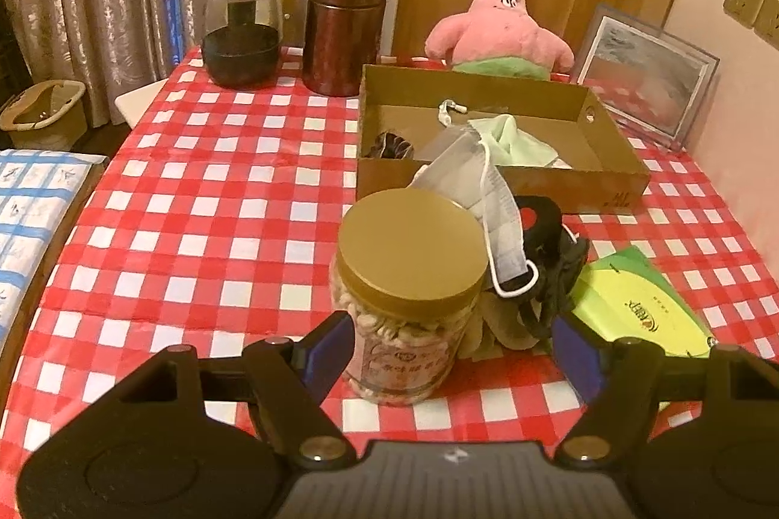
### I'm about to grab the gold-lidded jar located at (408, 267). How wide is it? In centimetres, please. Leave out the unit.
8.9

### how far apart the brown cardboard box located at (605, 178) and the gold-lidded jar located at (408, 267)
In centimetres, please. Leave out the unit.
31.3

